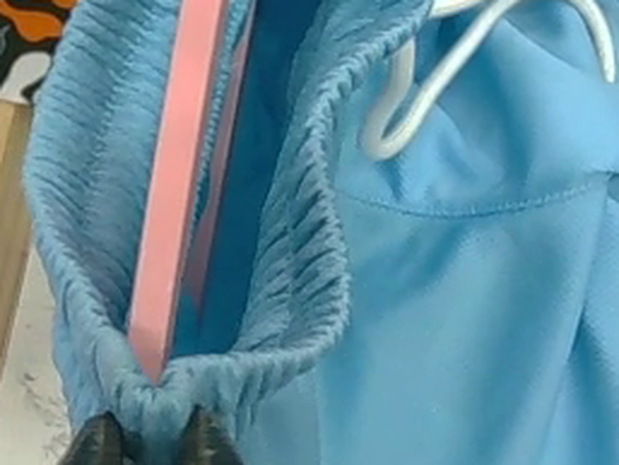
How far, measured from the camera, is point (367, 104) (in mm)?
336

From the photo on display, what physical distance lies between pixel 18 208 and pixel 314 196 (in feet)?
1.397

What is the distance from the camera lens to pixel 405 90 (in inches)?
12.95

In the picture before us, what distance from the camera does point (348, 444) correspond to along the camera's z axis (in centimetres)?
32.6

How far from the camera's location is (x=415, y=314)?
0.325 metres

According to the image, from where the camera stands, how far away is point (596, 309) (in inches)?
12.22

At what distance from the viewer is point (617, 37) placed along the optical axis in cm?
37.8

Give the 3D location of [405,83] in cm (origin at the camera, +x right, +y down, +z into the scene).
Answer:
(3.1, -4.9, 32.8)

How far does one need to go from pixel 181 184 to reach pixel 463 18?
0.650 ft

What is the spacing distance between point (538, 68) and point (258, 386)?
0.214 m

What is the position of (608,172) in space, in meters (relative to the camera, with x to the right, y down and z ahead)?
(0.090, -0.018, 0.307)

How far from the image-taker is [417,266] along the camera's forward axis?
32.9cm

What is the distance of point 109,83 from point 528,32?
0.211 metres

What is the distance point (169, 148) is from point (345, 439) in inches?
7.58

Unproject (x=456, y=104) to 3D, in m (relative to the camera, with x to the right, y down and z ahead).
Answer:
(0.050, -0.044, 0.345)

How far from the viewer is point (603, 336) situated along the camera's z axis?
12.23 inches

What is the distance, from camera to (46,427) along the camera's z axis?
1.738 feet

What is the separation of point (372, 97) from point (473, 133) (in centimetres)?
3.6
